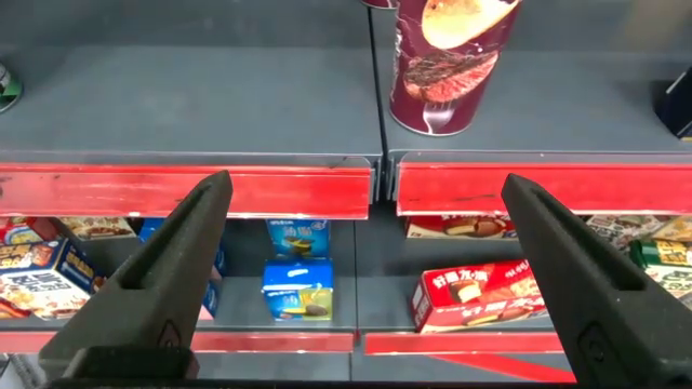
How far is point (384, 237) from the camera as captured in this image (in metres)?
0.632

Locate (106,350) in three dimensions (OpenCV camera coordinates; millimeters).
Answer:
(-41, 27, 61)

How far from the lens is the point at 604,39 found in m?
0.324

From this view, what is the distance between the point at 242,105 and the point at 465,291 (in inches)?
14.68

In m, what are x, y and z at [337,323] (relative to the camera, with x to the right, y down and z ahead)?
(-0.009, 0.200, 0.544)

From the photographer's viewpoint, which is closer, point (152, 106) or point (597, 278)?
point (597, 278)

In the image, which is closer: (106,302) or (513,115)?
(106,302)

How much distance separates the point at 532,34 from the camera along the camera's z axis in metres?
0.330

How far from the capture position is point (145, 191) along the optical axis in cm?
24.6

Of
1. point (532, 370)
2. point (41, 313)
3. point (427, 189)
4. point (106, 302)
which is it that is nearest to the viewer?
point (106, 302)

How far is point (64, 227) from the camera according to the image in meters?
0.589

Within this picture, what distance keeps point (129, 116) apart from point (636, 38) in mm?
444

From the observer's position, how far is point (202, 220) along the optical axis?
9.6 centimetres

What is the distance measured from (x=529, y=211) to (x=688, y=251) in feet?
1.775

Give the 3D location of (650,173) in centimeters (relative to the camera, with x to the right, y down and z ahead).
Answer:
(21.0, -1.4, 23.9)

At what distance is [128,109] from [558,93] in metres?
0.336

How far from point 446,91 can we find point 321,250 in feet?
1.274

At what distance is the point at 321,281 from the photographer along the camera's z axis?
17.93 inches

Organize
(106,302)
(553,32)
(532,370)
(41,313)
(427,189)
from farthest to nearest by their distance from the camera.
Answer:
(532,370) > (41,313) > (553,32) > (427,189) > (106,302)

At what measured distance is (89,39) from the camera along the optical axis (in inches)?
12.93

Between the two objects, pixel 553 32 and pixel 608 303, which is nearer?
pixel 608 303

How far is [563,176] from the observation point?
240 millimetres

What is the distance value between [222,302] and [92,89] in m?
0.364
